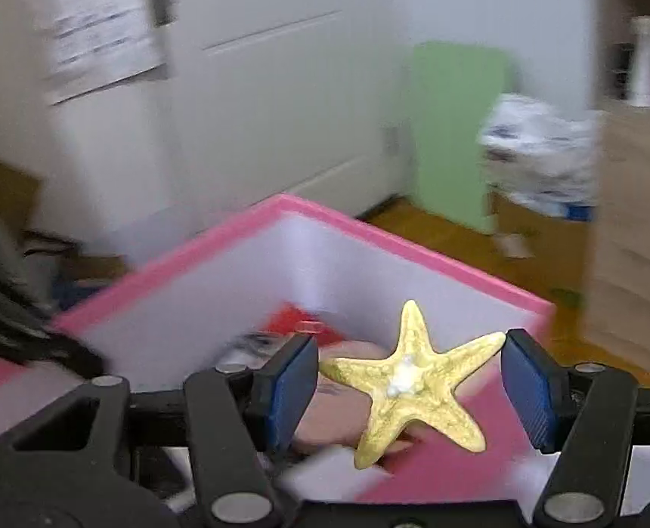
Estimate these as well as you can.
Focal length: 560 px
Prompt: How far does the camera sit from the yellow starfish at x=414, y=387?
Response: It's roughly 0.14 m from the lens.

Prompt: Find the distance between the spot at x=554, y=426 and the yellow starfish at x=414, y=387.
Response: Close to 0.05 m.

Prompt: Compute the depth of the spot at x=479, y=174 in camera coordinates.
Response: Estimated at 1.62 m.

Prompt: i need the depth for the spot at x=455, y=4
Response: 1.46 m from the camera.

